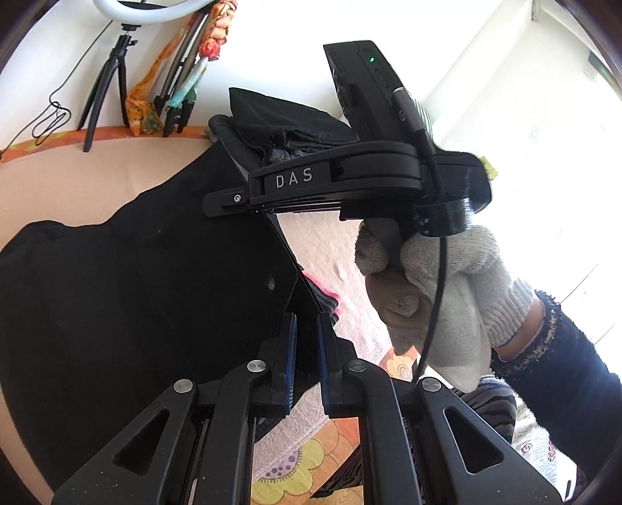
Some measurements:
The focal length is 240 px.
Query: What's the depth to the surface at (300, 418) in inches?
Result: Looks like 7.6 in.
Query: Distance, the surface at (350, 247) to the surface at (280, 394) in inches?
Result: That's roughly 15.2 in.
Query: Work out how far the surface at (333, 381) is from the surface at (300, 418). Report lengths in inches.
Result: 6.6 in or so.
Query: How far from the surface at (217, 98) is the surface at (210, 222) in inches?
Result: 18.1 in or so.
Query: Looking at this photo, is the surface at (280, 394) or the surface at (217, 98) farther from where the picture was taken?
Result: Looks like the surface at (217, 98).
Query: which one closer to camera, the surface at (210, 222) or the surface at (350, 247)?
Result: It looks like the surface at (210, 222) is nearer.
Query: Tell me the distance from the viewpoint to the surface at (355, 431). Report lengths in inches.
Result: 8.3 in.
